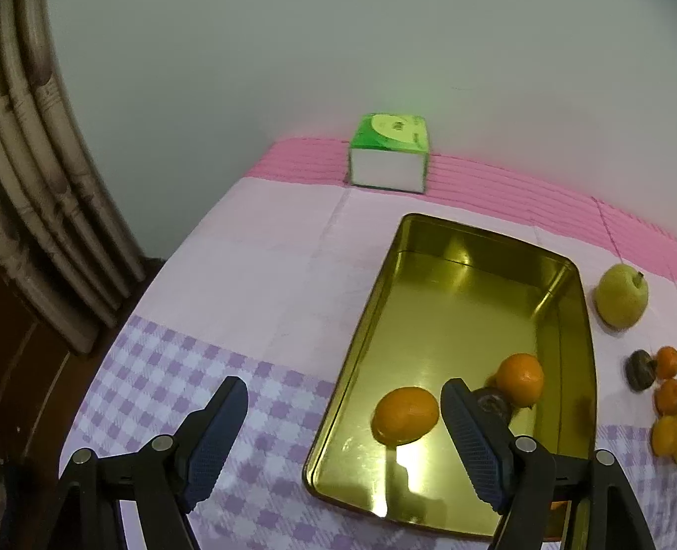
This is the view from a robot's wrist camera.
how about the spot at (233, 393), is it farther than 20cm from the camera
No

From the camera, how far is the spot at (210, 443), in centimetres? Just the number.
7.3

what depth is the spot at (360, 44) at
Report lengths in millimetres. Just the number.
350

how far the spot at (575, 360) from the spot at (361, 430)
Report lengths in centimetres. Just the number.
17.9

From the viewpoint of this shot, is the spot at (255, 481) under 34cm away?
Yes

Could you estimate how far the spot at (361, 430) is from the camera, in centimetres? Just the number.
18.8

